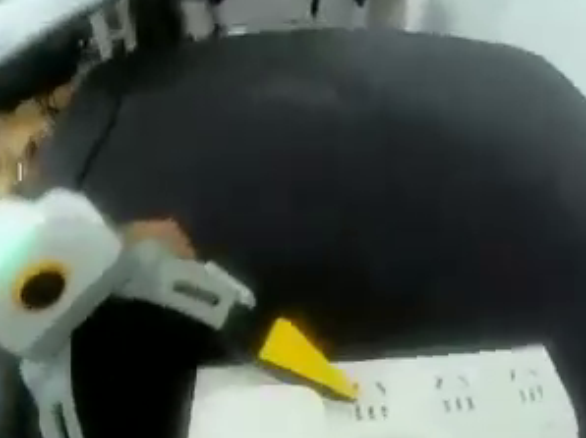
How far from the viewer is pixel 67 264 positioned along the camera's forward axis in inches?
6.01

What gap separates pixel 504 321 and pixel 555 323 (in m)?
0.044

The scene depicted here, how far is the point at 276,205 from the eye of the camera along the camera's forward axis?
0.307 metres

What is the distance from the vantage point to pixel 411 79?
1.463ft

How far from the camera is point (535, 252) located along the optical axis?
0.282 metres

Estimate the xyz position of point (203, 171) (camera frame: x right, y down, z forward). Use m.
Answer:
(-0.071, -0.040, 0.333)

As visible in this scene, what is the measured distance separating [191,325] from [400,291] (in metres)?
0.132

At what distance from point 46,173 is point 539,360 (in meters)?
0.418

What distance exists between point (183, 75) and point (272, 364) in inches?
15.01

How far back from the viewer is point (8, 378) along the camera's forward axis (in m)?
0.213

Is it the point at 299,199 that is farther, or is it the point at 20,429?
the point at 299,199

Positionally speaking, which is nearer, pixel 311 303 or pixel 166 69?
pixel 311 303

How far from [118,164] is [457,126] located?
318 mm

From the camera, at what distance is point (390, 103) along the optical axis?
40.7cm

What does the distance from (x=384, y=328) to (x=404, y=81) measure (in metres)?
0.307

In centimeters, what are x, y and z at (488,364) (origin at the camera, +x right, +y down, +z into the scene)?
(10.6, 7.2, 19.5)

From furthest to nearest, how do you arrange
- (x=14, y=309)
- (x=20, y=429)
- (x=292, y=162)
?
(x=292, y=162), (x=20, y=429), (x=14, y=309)

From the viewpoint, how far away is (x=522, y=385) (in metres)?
0.182

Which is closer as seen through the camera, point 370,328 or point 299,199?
point 370,328

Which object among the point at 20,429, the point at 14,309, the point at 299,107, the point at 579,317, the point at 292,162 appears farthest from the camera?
the point at 299,107

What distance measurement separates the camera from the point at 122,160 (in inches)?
13.75

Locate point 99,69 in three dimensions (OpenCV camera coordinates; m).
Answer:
(-0.247, -0.211, 0.489)

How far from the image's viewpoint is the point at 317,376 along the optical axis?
0.171 meters
